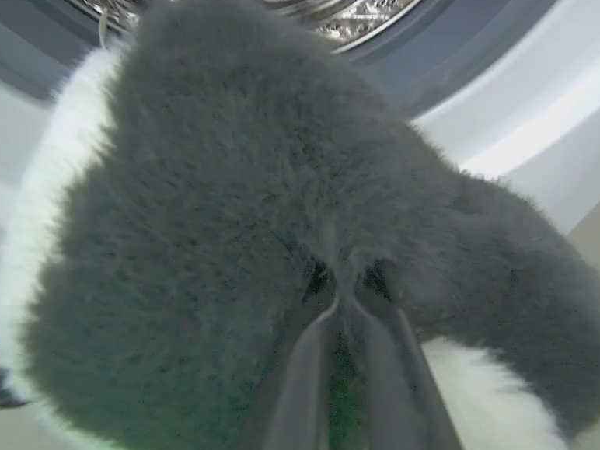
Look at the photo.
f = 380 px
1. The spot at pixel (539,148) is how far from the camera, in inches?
9.8 inches
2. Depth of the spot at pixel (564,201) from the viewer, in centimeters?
30.6 centimeters
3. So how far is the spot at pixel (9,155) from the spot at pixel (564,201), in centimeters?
39.6 centimeters
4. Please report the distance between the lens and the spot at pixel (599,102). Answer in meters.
0.223 meters
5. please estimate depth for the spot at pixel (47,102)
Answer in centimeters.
20.1 centimeters
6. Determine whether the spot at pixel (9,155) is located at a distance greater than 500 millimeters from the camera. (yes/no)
no
